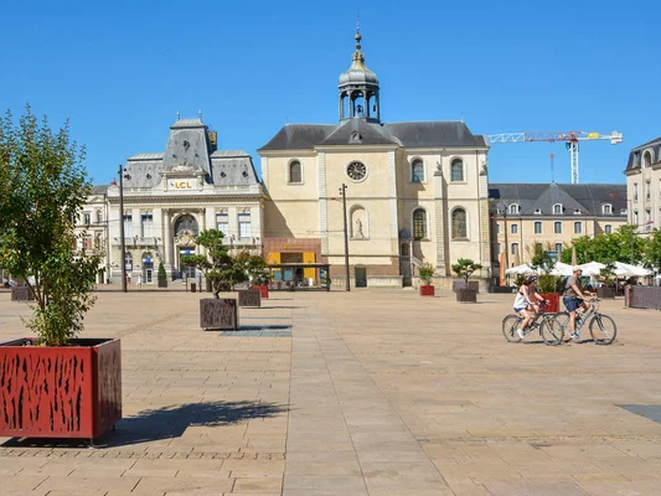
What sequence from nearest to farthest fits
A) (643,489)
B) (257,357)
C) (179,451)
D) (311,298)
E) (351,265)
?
(643,489)
(179,451)
(257,357)
(311,298)
(351,265)

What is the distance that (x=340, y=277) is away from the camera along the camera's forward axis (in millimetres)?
71903

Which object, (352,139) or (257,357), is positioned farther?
(352,139)

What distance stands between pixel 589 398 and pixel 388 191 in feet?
221

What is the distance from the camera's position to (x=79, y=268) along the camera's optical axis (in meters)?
7.73

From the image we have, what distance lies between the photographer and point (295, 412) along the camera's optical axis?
8.72 metres

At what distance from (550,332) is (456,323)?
6003 millimetres

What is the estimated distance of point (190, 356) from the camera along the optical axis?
13927 mm

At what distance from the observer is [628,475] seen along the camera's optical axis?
613 centimetres

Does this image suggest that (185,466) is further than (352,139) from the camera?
No

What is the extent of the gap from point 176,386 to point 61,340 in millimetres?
3265

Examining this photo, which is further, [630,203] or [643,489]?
[630,203]

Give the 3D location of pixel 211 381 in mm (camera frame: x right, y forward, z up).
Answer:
(-1649, 11019, -1846)

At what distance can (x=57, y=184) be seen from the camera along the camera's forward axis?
25.8 feet

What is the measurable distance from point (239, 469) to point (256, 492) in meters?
0.70

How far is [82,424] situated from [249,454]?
4.95 ft

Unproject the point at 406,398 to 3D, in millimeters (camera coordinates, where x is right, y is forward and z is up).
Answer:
(907, 9588, -1808)

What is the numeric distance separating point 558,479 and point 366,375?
572cm

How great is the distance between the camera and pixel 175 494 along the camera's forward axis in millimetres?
5665

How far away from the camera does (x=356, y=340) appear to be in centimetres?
1725

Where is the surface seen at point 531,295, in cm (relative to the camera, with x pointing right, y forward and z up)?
(418, 1669, -99)

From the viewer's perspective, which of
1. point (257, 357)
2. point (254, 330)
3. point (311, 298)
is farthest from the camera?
point (311, 298)

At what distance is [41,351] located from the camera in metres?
7.03
